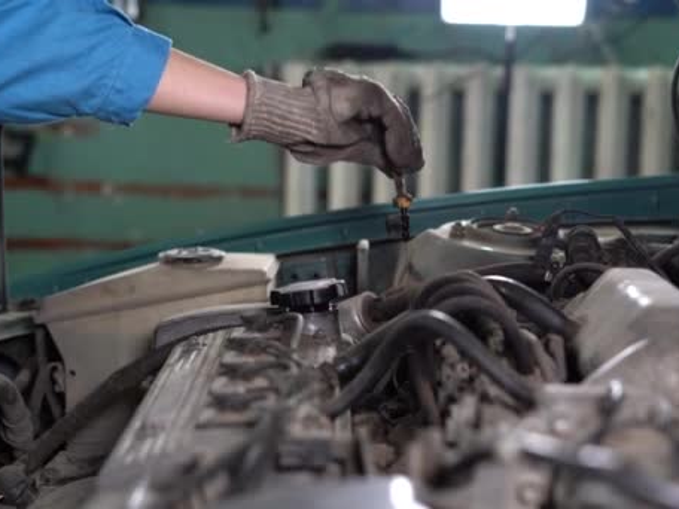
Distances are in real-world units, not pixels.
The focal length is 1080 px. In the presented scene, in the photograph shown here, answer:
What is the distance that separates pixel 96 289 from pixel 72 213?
7.03 feet

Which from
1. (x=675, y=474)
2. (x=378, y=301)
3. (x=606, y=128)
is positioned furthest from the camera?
(x=606, y=128)

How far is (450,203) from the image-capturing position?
186cm

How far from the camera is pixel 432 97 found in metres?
3.39

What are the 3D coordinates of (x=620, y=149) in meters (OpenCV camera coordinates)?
(0.90, -0.34, 3.46)

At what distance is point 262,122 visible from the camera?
1439 millimetres

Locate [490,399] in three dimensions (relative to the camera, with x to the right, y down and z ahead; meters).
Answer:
(0.13, 0.13, 0.94)

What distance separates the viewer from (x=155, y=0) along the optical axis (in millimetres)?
3487

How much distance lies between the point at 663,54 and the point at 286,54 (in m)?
1.24

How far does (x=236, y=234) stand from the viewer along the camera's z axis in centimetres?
190

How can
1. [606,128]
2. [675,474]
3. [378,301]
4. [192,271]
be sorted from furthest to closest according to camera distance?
[606,128], [192,271], [378,301], [675,474]

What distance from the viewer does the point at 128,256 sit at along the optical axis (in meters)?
1.95

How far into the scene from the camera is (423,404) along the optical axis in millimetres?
1044

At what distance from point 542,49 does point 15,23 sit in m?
2.55

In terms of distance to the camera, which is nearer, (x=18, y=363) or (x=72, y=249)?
(x=18, y=363)

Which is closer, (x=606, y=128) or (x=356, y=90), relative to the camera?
(x=356, y=90)

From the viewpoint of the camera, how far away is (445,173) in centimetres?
349

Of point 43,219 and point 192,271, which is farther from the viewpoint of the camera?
point 43,219

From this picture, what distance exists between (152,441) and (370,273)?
0.90 meters

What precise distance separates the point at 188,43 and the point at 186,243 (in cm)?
176

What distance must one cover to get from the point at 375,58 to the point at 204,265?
2011 mm

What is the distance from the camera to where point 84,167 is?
141 inches

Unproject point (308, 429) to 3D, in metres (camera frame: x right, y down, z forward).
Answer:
(-0.03, 0.15, 0.89)
